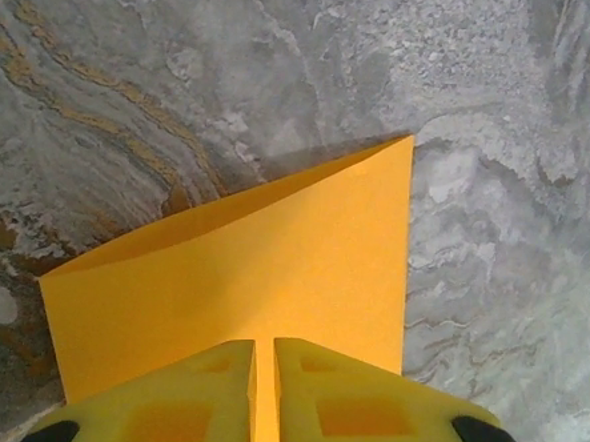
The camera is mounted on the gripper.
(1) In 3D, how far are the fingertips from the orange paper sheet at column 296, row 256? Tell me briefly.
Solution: 1.2 in.
